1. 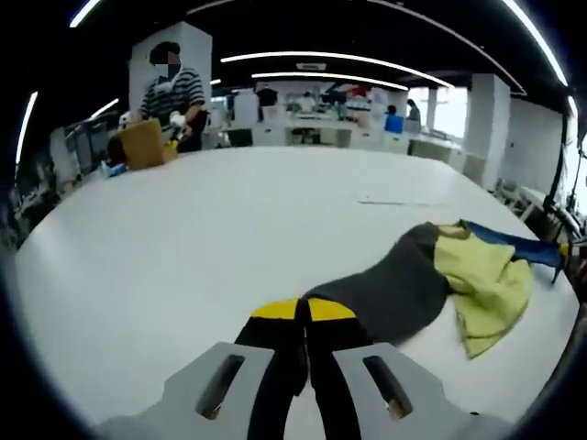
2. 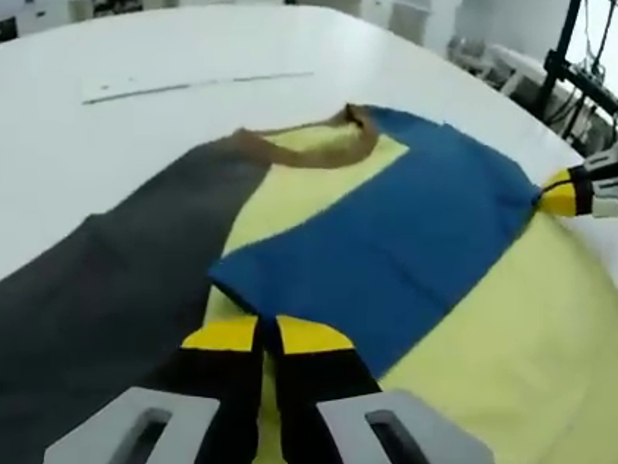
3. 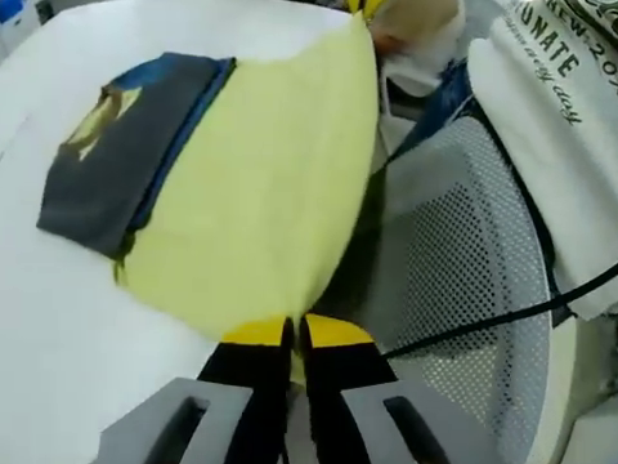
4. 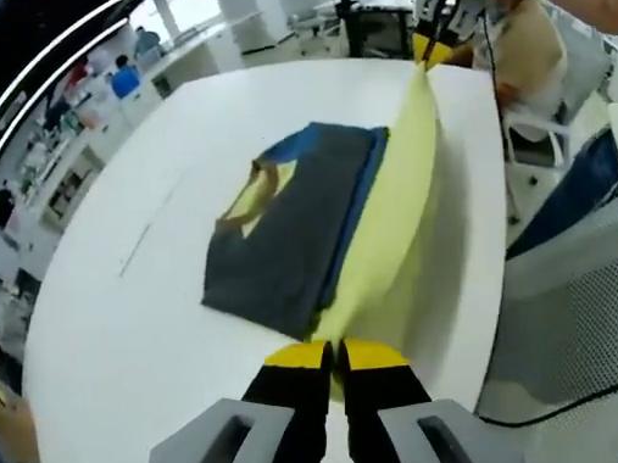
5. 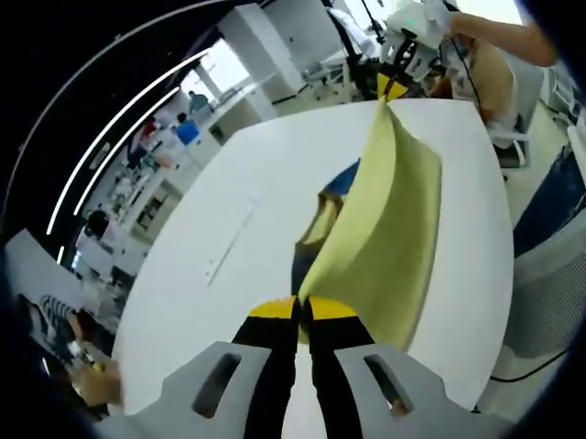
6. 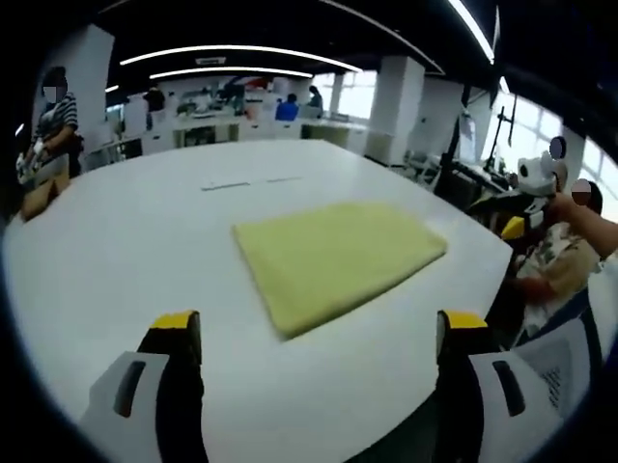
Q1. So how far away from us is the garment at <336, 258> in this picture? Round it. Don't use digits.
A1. Thirty-one centimetres

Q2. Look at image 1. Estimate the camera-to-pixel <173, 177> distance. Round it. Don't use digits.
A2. Sixty-three centimetres

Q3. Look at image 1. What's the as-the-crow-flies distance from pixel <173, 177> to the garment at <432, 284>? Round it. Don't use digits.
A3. Eighty-three centimetres

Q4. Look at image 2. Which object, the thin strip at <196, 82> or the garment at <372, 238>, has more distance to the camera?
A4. The thin strip

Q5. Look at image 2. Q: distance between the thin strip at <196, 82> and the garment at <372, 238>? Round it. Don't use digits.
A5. Twenty-seven centimetres

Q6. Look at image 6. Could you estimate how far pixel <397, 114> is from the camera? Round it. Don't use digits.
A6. Three hundred forty-nine centimetres

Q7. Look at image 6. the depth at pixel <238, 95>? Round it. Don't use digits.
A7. Four hundred eighty-nine centimetres

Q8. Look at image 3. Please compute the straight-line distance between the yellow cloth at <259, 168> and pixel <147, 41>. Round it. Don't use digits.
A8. Forty-two centimetres

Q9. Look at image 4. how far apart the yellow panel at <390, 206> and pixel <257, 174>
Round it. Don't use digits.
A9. Twenty-nine centimetres

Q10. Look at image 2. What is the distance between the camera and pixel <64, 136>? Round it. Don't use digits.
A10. Twenty-one centimetres

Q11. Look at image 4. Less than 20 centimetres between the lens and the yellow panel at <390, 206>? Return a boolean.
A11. True

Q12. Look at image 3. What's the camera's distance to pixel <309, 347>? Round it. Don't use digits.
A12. Ten centimetres

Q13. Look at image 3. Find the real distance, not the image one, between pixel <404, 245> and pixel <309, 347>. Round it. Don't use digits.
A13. Fourteen centimetres

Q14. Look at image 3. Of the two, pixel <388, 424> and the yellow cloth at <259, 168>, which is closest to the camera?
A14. Pixel <388, 424>

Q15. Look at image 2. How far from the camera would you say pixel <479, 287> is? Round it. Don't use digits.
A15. Eighteen centimetres

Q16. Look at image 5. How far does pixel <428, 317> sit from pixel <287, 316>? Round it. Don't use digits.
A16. Twenty-two centimetres

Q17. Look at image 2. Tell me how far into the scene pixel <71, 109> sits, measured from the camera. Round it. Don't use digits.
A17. Twenty-four centimetres

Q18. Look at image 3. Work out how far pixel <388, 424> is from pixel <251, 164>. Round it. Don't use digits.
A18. Twenty-six centimetres

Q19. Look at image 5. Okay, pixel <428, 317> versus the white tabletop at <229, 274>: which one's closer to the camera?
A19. Pixel <428, 317>

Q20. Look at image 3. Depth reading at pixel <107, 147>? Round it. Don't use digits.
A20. Twenty-six centimetres

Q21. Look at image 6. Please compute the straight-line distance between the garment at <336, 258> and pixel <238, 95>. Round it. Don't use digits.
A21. Six hundred fifty-six centimetres

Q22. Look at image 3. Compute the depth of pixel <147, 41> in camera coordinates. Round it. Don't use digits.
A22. Thirty-seven centimetres

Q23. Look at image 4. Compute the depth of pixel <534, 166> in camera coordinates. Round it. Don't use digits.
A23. Sixty-nine centimetres

